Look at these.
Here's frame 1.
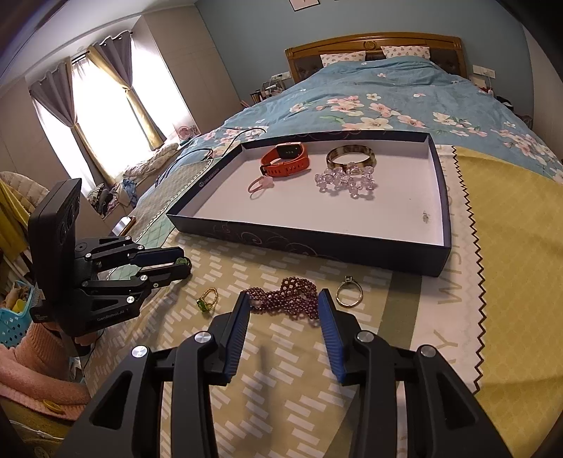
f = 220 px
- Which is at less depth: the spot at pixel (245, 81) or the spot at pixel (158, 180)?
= spot at pixel (158, 180)
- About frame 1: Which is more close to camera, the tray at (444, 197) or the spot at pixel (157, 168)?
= tray at (444, 197)
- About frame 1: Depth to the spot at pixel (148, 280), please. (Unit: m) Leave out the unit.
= 0.166
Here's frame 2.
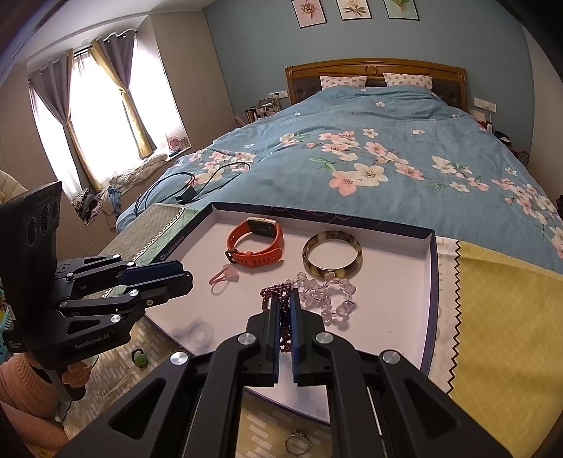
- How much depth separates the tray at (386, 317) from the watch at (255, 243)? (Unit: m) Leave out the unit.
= 0.104
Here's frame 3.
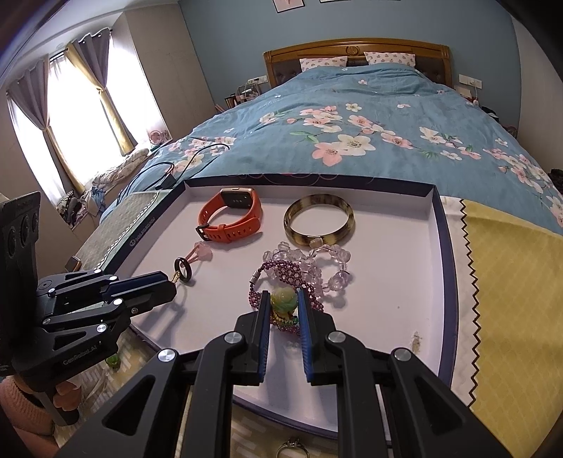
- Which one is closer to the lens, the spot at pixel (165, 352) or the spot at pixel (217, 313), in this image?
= spot at pixel (165, 352)
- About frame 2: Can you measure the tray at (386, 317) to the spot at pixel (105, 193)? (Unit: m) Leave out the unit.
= 2.278
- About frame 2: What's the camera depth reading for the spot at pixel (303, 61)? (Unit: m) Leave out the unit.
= 1.631
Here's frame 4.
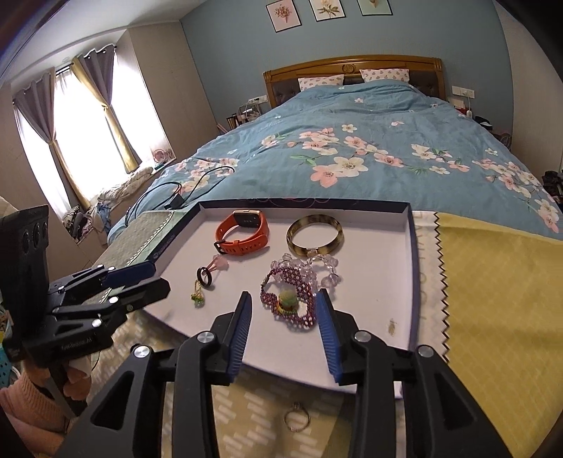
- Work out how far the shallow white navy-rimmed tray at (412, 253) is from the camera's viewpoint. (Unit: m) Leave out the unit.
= 0.163
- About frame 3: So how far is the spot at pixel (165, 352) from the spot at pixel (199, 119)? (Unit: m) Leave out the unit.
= 2.848
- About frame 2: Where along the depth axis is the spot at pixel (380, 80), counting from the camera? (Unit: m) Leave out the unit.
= 1.336
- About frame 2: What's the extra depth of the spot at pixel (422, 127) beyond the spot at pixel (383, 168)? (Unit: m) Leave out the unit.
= 0.306
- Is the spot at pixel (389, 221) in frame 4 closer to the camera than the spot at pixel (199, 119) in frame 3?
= yes
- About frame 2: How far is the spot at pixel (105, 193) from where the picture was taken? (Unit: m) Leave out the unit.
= 1.494
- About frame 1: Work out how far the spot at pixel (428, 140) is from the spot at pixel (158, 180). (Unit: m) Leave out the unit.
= 1.112
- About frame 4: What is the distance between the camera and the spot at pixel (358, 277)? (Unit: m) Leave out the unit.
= 0.186
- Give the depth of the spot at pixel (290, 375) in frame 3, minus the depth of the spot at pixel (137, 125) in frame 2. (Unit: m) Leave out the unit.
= -1.620
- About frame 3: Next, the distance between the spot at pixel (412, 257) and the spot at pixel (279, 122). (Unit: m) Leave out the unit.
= 0.557
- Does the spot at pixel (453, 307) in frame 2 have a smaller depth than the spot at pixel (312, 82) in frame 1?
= yes
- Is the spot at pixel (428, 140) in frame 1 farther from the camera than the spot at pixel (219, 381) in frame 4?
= yes
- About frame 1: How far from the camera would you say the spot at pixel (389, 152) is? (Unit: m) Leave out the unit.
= 0.234
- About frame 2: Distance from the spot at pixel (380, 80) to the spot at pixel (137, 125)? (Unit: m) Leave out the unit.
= 2.492
